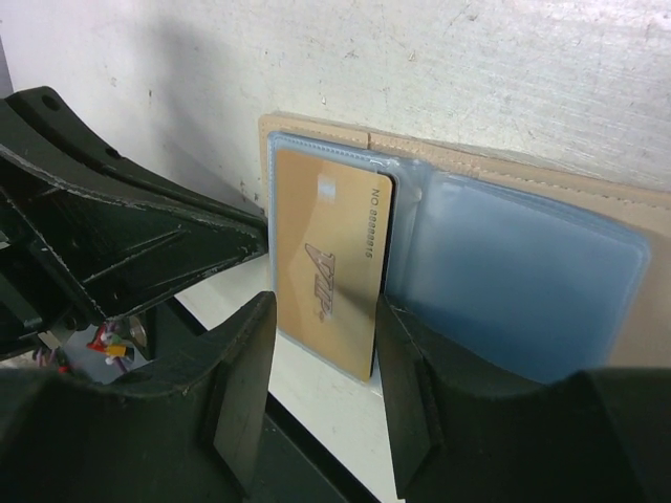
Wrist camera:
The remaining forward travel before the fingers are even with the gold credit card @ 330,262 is 0.6 inches.
